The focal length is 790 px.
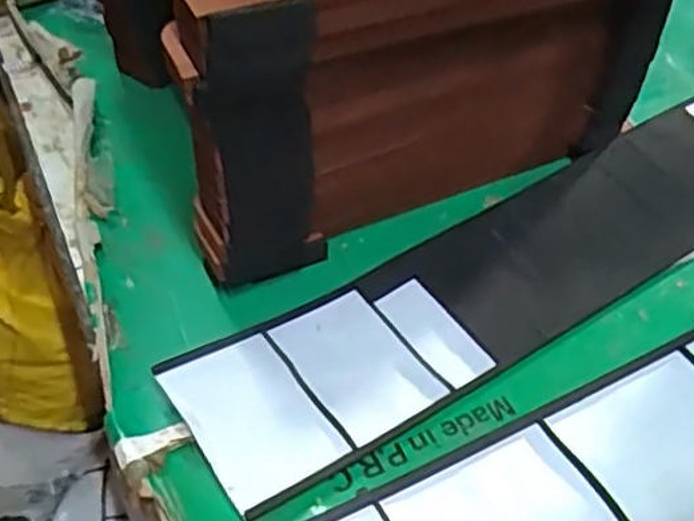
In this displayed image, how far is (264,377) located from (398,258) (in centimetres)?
11.2

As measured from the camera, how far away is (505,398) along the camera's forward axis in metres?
0.416

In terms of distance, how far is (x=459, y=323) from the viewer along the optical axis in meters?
0.441

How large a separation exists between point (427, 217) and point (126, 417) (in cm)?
22.6

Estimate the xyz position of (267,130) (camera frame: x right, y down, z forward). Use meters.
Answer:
(-0.040, -0.065, 0.405)

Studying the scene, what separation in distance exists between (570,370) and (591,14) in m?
0.204

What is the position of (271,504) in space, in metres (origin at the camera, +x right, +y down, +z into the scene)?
(-0.035, 0.114, 0.365)

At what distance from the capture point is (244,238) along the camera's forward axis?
1.484 ft

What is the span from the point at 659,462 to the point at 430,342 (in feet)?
0.436

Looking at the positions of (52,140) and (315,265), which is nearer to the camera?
(315,265)

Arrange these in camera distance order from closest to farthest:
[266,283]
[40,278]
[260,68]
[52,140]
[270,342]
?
[260,68]
[270,342]
[266,283]
[52,140]
[40,278]

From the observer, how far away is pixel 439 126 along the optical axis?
478 millimetres

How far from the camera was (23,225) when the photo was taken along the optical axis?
2.977 feet

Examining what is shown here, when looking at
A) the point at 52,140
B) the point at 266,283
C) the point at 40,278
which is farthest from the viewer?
the point at 40,278

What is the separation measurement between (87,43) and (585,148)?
41.5 cm

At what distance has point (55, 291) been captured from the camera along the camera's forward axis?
1030 millimetres

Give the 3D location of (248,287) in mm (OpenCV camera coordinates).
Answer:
(-58, 17, 476)

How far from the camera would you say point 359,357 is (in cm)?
43.4

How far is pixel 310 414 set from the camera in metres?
0.407

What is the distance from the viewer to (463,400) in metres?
0.413

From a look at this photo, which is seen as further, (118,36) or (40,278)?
(40,278)

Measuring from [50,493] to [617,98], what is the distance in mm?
900

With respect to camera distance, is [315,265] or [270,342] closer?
[270,342]
